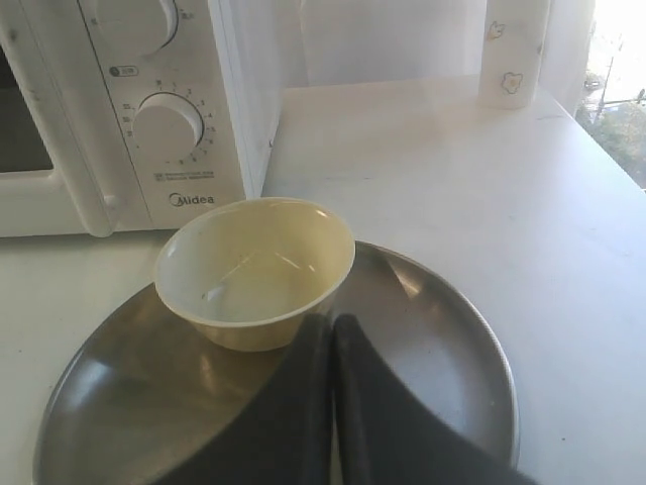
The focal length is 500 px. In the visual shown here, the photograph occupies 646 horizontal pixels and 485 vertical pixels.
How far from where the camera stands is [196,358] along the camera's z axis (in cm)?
31.6

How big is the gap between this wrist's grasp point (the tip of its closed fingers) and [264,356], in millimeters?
204

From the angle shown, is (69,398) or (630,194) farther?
(630,194)

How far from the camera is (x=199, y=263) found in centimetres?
35.5

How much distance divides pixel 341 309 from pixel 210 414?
0.353 feet

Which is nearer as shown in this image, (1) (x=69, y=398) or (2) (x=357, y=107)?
(1) (x=69, y=398)

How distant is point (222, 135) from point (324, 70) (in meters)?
0.440

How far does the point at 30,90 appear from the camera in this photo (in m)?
0.320

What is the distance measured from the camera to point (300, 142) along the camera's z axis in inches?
23.33

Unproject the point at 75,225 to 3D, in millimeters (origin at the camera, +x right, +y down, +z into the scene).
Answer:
(-209, 4, 425)

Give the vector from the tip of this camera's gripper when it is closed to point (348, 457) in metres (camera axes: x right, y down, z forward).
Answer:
(0.004, -0.001, -0.054)

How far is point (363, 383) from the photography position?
0.086 metres

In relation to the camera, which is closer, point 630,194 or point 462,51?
point 630,194

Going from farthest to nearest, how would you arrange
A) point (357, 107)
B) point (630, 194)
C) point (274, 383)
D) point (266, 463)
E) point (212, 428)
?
point (357, 107) > point (630, 194) > point (212, 428) > point (274, 383) > point (266, 463)

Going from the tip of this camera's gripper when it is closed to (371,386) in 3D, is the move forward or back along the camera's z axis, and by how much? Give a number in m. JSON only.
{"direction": "back", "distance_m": 0.035}

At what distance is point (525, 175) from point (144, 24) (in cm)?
37.4

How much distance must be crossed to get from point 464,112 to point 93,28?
1.536 feet

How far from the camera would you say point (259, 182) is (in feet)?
1.539

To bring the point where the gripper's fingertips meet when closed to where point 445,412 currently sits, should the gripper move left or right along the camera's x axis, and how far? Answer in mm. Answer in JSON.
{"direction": "right", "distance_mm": 67}

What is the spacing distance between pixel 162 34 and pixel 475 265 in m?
0.274

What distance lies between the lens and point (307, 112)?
677 millimetres

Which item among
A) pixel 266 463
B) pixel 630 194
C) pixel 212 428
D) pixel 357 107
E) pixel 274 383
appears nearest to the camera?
pixel 266 463

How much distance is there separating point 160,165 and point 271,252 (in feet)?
0.350

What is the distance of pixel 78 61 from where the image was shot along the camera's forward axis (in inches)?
12.61

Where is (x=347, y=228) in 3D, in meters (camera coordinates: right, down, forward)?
(0.017, 0.005, 0.327)

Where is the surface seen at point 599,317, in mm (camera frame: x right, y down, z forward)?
(182, 63, 330)

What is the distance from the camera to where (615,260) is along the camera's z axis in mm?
380
